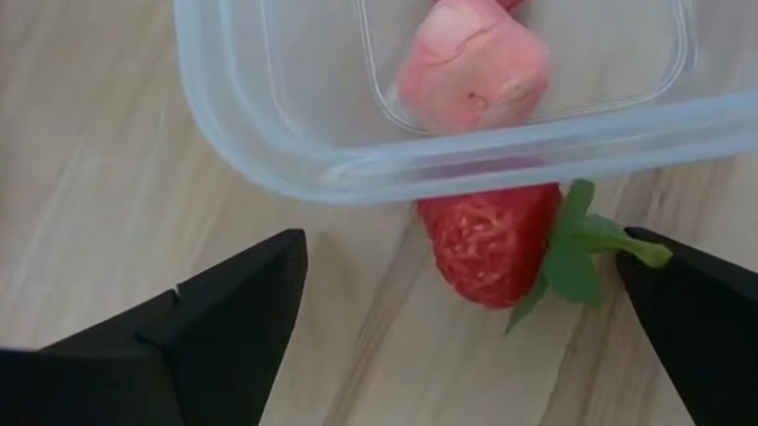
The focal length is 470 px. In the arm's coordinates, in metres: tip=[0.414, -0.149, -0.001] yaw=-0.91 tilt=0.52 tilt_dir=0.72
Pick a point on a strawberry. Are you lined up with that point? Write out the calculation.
Strawberry: at (496, 243)
Going straight down, the gripper lands at: (467, 253)
Gap right in the image ≈ 0.004 m
Gap up in the image ≈ 0.002 m
Image right, in the arm's axes = (cos(yaw), sin(yaw)) = (cos(-0.91), sin(-0.91)) = (0.614, -0.790)
Image up, in the arm's axes = (-sin(yaw), cos(yaw)) = (0.790, 0.614)
Move = gap right × image right + gap up × image up = 0.004 × (0.614, -0.790) + 0.002 × (0.790, 0.614) = (0.004, -0.002) m
Goal = tip + move = (0.414, -0.149) + (0.004, -0.002) = (0.418, -0.151) m
Distance to move = √(0.004² + (-0.002)²) = 0.004 m
Lined up (within 0.02 m)? 0.004 < 0.02, so yes
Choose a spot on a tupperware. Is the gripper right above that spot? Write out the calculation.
Tupperware: at (272, 145)
Going straight down, the gripper lands at: (467, 253)
Gap right in the image ≈ -0.051 m
Gap up in the image ≈ 0.028 m
Image right, in the arm's axes = (cos(yaw), sin(yaw)) = (cos(-0.91), sin(-0.91)) = (0.614, -0.790)
Image up, in the arm's axes = (-sin(yaw), cos(yaw)) = (0.790, 0.614)
Move = gap right × image right + gap up × image up = -0.051 × (0.614, -0.790) + 0.028 × (0.790, 0.614) = (-0.009, 0.057) m
Goal = tip + move = (0.414, -0.149) + (-0.009, 0.057) = (0.405, -0.092) m
Distance to move = √((-0.009)² + 0.057²) = 0.058 m
Lined up (within 0.02 m)? 0.058 ≥ 0.02, so no
